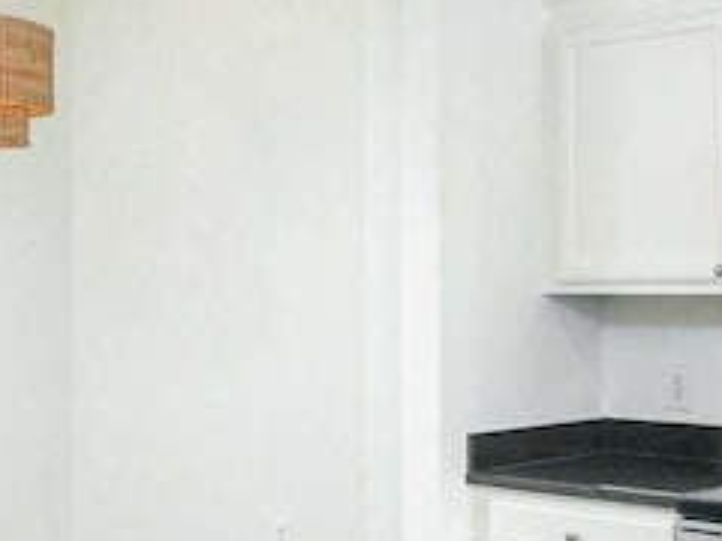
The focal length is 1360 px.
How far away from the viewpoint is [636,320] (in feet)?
12.3

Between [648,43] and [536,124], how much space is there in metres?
0.38

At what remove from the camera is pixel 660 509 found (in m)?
2.97

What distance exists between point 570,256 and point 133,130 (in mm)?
2385

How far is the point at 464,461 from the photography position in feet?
11.0

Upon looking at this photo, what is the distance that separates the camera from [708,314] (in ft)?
11.8

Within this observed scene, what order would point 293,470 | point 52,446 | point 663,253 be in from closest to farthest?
point 663,253, point 293,470, point 52,446

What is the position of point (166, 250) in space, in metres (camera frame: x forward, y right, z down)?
(5.23, -0.71, -0.07)

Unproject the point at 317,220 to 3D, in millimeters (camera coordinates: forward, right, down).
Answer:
(4625, -139, -166)

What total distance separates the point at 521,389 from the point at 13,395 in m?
2.64

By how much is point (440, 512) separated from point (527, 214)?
80 cm

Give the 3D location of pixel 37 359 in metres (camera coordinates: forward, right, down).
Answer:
(5.58, -1.25, 0.35)

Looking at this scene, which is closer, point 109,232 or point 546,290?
point 546,290

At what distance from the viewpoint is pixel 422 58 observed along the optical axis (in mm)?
3323

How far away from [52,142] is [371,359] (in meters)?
1.89

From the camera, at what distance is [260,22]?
4802mm

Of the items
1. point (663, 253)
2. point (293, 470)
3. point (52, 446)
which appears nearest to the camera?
point (663, 253)

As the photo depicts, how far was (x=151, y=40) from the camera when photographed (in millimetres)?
5267

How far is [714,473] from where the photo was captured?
11.0 feet

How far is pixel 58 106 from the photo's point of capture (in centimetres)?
569

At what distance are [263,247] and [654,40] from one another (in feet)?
6.23

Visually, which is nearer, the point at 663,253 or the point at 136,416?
the point at 663,253
